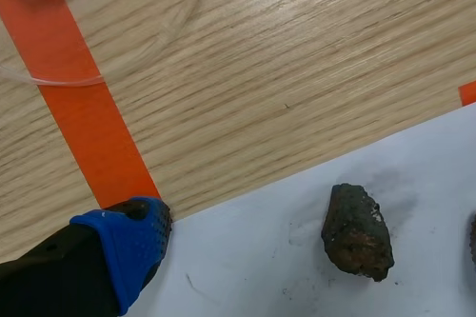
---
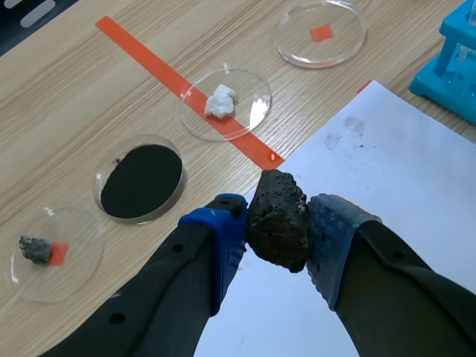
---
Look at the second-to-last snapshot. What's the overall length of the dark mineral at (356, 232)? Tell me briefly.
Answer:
2.8 cm, roughly.
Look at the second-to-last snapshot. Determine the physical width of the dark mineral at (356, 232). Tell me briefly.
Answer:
Looks like 1.8 cm.
